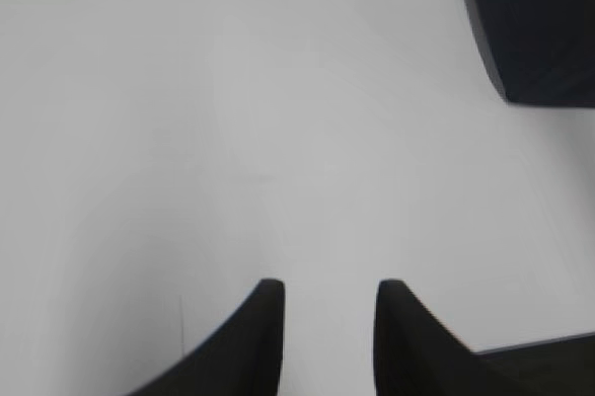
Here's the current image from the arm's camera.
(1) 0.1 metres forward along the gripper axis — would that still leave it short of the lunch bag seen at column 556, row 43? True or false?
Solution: true
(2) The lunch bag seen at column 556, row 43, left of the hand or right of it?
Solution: right
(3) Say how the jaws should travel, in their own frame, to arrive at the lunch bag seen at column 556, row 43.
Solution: right by 0.174 metres, up by 0.045 metres, forward by 0.302 metres
